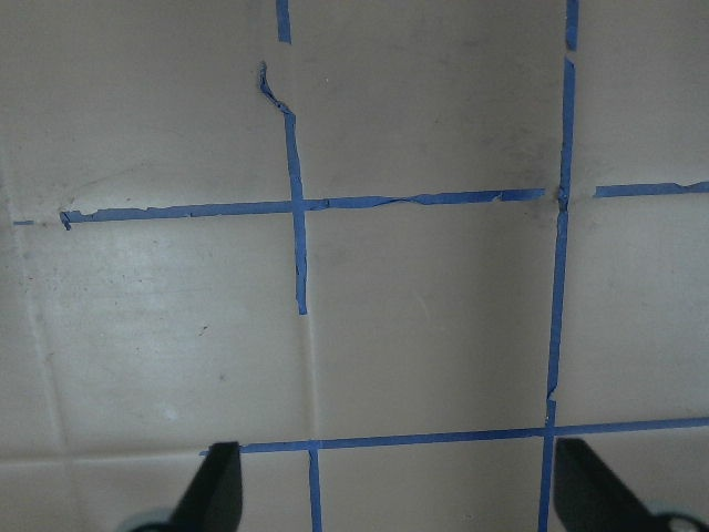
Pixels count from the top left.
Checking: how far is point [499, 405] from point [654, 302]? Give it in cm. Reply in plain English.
The distance from point [499, 405] to point [654, 302] is 17.7 centimeters.
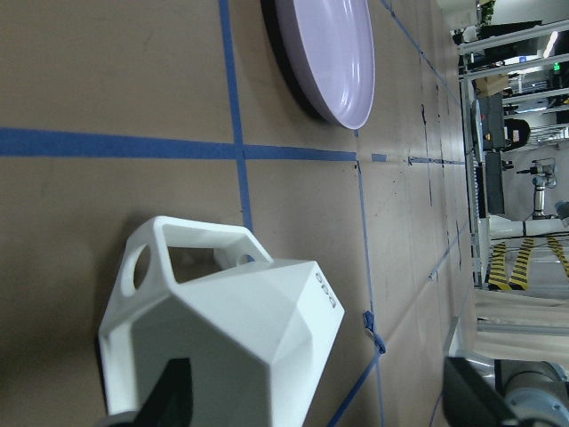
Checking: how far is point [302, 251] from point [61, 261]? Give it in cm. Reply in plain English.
The distance from point [302, 251] to point [61, 261] is 20.2 centimeters.
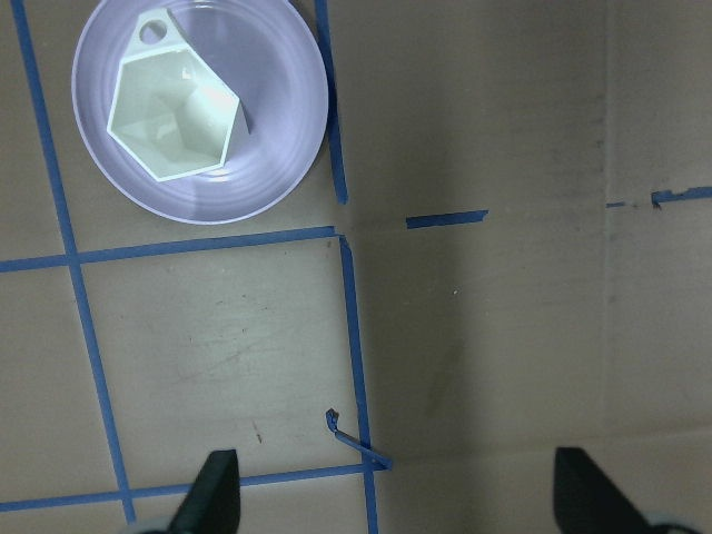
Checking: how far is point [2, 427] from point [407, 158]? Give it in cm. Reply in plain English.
The distance from point [2, 427] to point [407, 158] is 45.5 centimeters.
